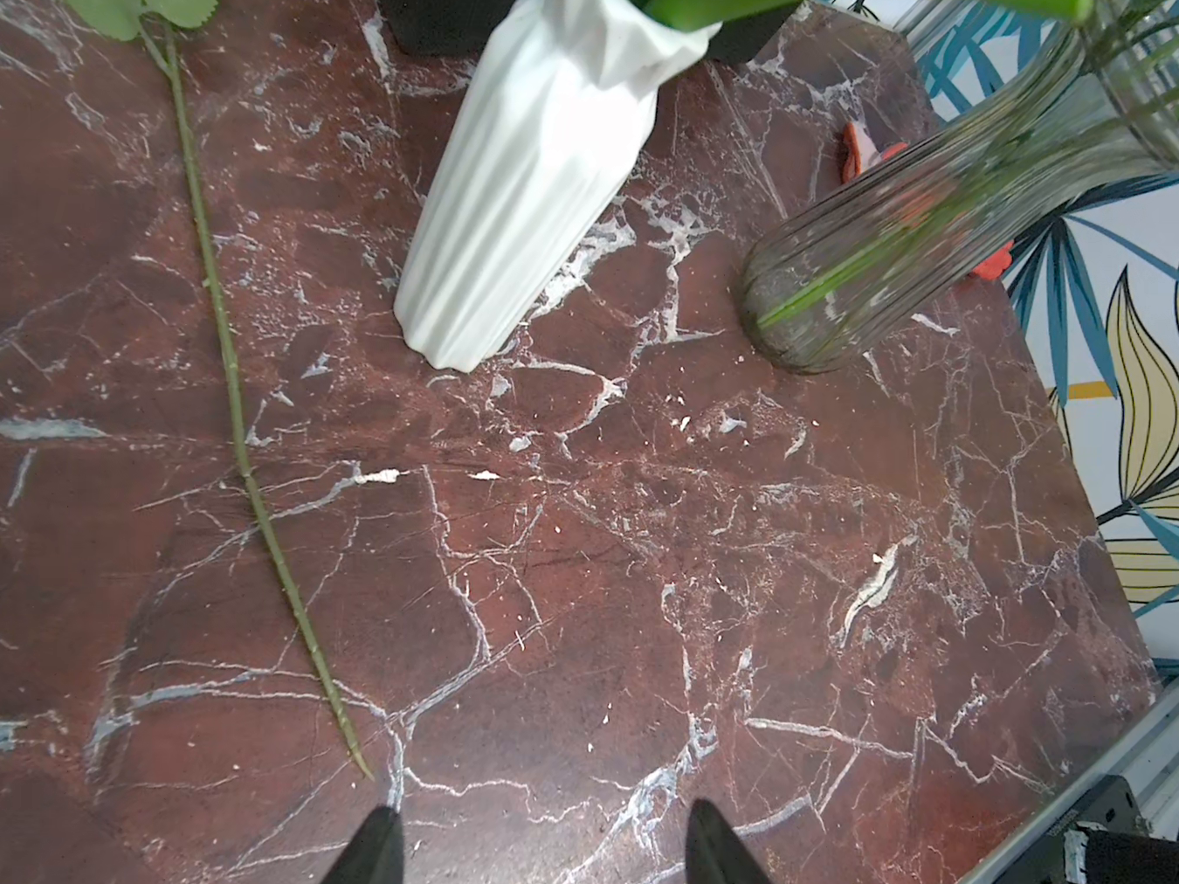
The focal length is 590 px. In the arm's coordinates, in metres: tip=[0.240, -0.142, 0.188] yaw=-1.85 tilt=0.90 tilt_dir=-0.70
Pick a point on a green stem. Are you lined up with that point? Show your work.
Green stem: at (168, 60)
Going straight down, the gripper lands at: (344, 752)
Offset right in the image: about -0.115 m
Offset up in the image: about 0.294 m
Image right, in the arm's axes = (cos(yaw), sin(yaw)) = (cos(-1.85), sin(-1.85)) = (-0.276, -0.961)
Image up, in the arm's axes = (-sin(yaw), cos(yaw)) = (0.961, -0.276)
Move = offset right * image right + offset up * image up = -0.115 * (-0.276, -0.961) + 0.294 * (0.961, -0.276) = (0.314, 0.029) m
New position = tip + move = (0.240, -0.142) + (0.314, 0.029) = (0.554, -0.113) m
Length of the move = sqrt(0.314^2 + 0.029^2) = 0.315 m
Lined up (within 0.02 m)? 0.315 >= 0.02, so no
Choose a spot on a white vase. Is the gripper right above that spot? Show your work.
White vase: at (581, 60)
Going straight down, the gripper lands at: (344, 752)
Offset right in the image: about 0.016 m
Offset up in the image: about 0.179 m
Image right, in the arm's axes = (cos(yaw), sin(yaw)) = (cos(-1.85), sin(-1.85)) = (-0.276, -0.961)
Image up, in the arm's axes = (-sin(yaw), cos(yaw)) = (0.961, -0.276)
Move = offset right * image right + offset up * image up = 0.016 * (-0.276, -0.961) + 0.179 * (0.961, -0.276) = (0.168, -0.065) m
New position = tip + move = (0.240, -0.142) + (0.168, -0.065) = (0.408, -0.207) m
Length of the move = sqrt(0.168^2 + (-0.065)^2) = 0.180 m
Lined up (within 0.02 m)? 0.180 >= 0.02, so no
